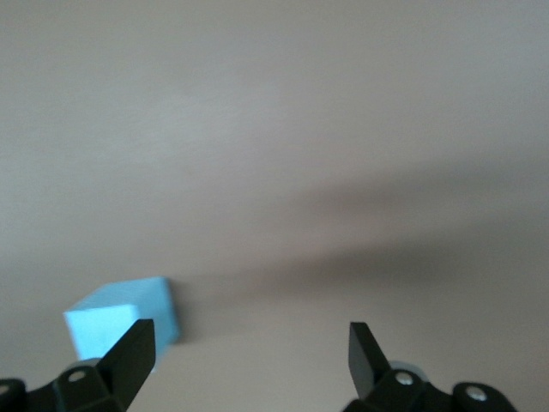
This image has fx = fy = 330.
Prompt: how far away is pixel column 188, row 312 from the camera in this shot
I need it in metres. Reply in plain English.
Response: 0.327 m.

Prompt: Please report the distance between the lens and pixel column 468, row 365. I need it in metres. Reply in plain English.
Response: Its depth is about 0.312 m.

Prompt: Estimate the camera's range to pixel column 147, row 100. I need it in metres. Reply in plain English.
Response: Approximately 0.295 m.

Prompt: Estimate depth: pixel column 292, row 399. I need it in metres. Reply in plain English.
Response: Roughly 0.334 m from the viewpoint.

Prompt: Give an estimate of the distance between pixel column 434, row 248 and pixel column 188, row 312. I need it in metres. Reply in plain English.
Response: Best guess: 0.240 m.

